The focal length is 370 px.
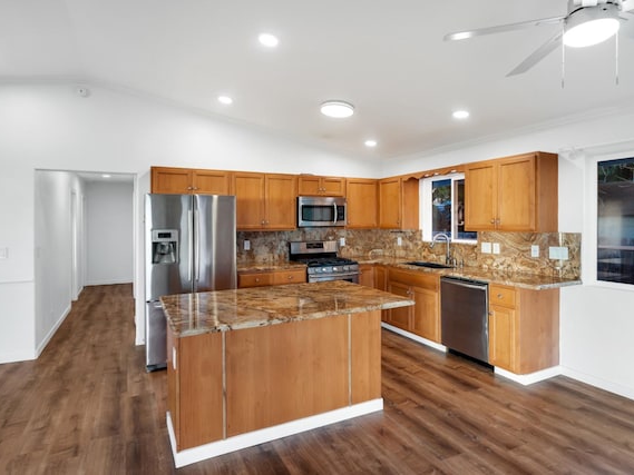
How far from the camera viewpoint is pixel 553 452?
2.39 metres

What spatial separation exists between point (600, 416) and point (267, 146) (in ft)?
14.6

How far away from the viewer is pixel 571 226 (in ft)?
11.8

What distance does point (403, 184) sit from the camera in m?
5.29

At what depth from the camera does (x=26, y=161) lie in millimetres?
3871

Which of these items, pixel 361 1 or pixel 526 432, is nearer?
pixel 361 1

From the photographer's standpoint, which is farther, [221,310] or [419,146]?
[419,146]

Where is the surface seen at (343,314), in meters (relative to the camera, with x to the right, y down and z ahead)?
(0.18, 0.53, 2.55)

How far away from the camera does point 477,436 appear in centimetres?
256

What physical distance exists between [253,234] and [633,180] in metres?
4.09

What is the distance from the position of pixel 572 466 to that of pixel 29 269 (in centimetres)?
506

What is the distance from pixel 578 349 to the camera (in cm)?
348

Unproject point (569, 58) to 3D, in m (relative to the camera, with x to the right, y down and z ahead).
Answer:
(1.71, -1.21, 2.52)

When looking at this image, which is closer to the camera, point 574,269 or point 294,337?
point 294,337

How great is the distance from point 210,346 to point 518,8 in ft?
8.80

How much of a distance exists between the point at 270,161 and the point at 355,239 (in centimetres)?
187

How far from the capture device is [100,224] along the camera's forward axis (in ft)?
28.3

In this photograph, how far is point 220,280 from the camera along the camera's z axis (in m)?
4.00

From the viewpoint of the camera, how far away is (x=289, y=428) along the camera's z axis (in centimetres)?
256

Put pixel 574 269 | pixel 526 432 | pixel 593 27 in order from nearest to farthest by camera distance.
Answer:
1. pixel 593 27
2. pixel 526 432
3. pixel 574 269

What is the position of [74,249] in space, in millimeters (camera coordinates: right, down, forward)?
(-4641, 235, 6889)

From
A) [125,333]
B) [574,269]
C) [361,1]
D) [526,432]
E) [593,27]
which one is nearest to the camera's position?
[593,27]

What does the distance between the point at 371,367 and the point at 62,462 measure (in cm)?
214
